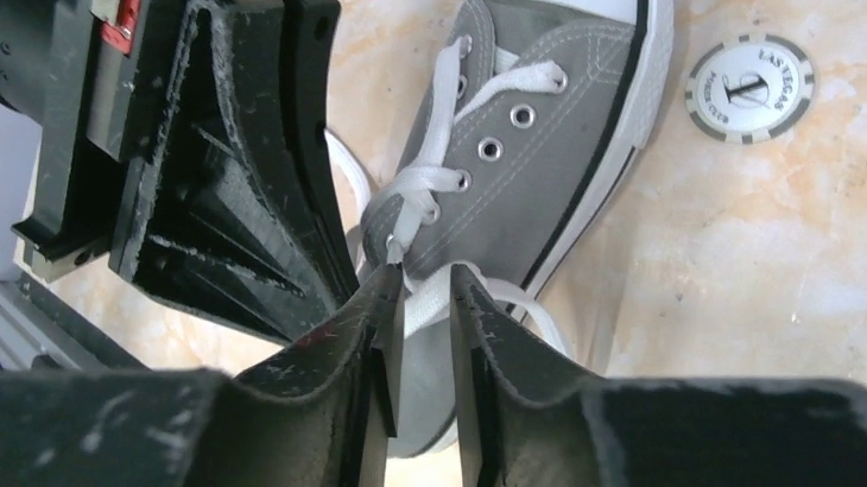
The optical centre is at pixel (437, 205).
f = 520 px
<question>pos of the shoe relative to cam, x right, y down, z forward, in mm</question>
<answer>(34, -25, 187)</answer>
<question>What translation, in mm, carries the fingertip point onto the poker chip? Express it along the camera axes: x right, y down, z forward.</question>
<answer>(116, -62, 34)</answer>
